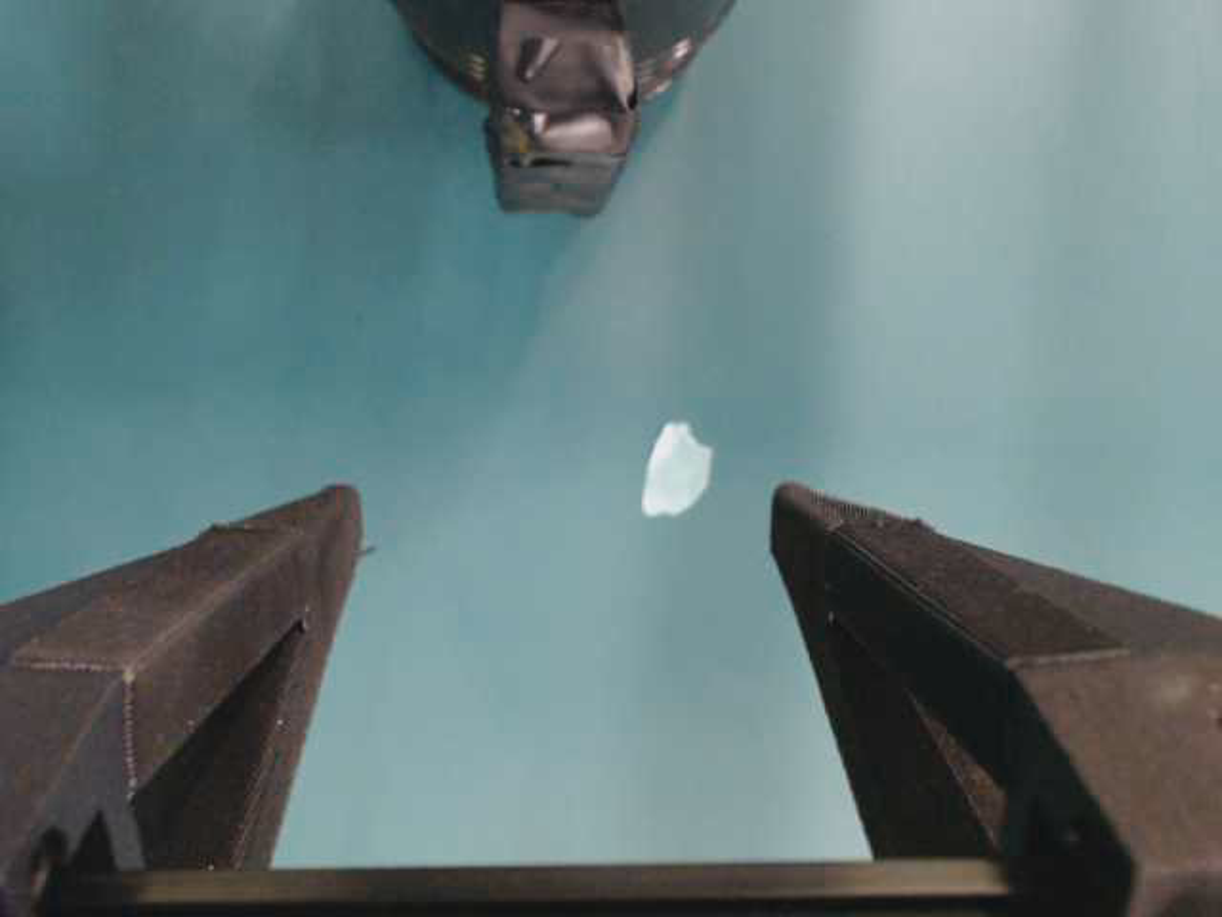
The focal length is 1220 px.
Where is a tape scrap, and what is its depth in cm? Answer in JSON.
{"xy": [676, 469], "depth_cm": 23.9}
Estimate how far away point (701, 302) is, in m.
0.241
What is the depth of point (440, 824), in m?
0.231
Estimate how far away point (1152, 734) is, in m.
0.090
